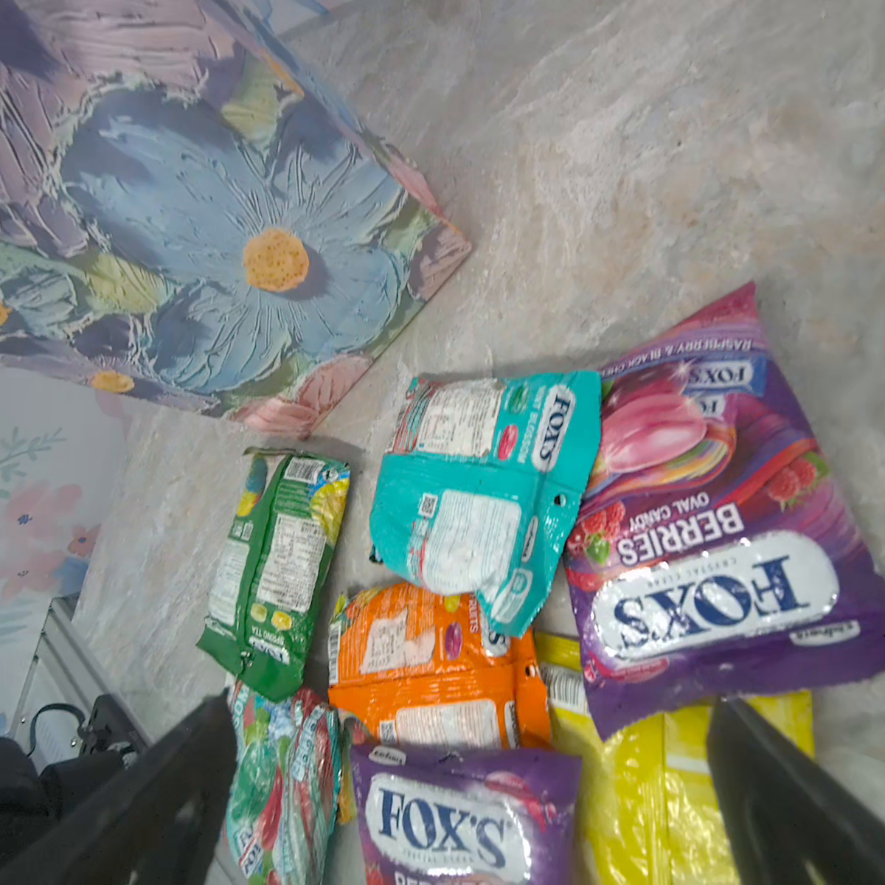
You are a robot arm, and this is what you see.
Need the farther of the yellow snack pouch @ x=647, y=785 and the bag @ x=263, y=603 from the camera. Use a full sentence.
Answer:
Checking the yellow snack pouch @ x=647, y=785 against the bag @ x=263, y=603, the farther from the camera turns out to be the bag.
Estimate how far the teal pouch @ x=484, y=471 lies from the bag @ x=263, y=603 in the physical scene. Use a full sentence.
Answer:
From the bag @ x=263, y=603 to the teal pouch @ x=484, y=471 it is 21.0 centimetres.
Work out which of the teal pouch @ x=484, y=471 and the purple pouch @ x=730, y=594 is closer to the camera. Use a full sentence.
Answer:
Of the teal pouch @ x=484, y=471 and the purple pouch @ x=730, y=594, the camera is closer to the purple pouch.
How long would a straight line from the orange pouch @ x=435, y=680 to the yellow snack pouch @ x=647, y=785 be? Use a full sentence.
Answer:
Taking depth into account, the orange pouch @ x=435, y=680 and the yellow snack pouch @ x=647, y=785 are 11.5 centimetres apart.
What's the purple pouch @ x=730, y=594's width? Use a full sentence.
Answer:
From the image, the width of the purple pouch @ x=730, y=594 is estimated at 12.4 centimetres.
